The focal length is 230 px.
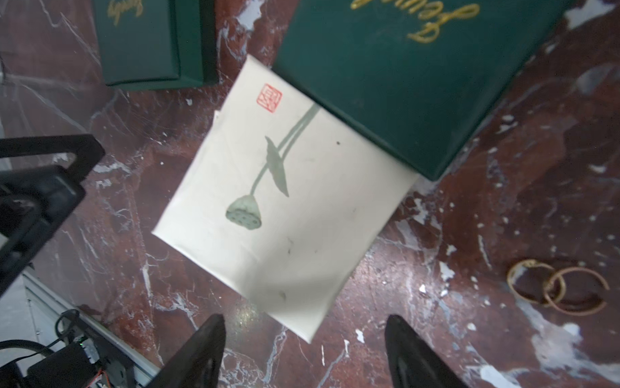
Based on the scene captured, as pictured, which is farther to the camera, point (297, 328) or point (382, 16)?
point (297, 328)

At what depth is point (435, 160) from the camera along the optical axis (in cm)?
8.4

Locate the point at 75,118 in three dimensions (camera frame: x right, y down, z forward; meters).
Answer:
(-0.280, -0.084, 0.263)

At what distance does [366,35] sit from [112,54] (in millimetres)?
178

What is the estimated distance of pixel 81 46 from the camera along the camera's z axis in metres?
0.233

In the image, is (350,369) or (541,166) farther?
(350,369)

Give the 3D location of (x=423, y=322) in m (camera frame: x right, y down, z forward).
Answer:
(0.064, 0.068, 0.132)

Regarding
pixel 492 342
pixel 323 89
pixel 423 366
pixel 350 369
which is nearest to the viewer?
pixel 423 366

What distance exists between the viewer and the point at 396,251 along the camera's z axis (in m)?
0.131

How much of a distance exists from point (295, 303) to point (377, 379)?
96 mm

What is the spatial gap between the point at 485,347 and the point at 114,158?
34.4 centimetres

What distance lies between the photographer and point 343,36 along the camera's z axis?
0.089 meters

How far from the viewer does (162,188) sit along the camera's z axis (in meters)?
0.213

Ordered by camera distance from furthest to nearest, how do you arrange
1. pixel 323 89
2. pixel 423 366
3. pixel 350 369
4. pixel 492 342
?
1. pixel 350 369
2. pixel 492 342
3. pixel 323 89
4. pixel 423 366

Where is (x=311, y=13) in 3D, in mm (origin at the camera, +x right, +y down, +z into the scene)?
(0, -68, 93)

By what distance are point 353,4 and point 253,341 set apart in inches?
8.78

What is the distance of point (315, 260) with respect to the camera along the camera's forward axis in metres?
0.101

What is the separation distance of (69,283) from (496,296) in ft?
1.833

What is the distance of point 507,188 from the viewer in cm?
10.6

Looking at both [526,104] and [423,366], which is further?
[526,104]

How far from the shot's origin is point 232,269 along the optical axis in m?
0.103

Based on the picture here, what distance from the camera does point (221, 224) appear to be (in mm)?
102

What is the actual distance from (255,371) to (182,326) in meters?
0.097
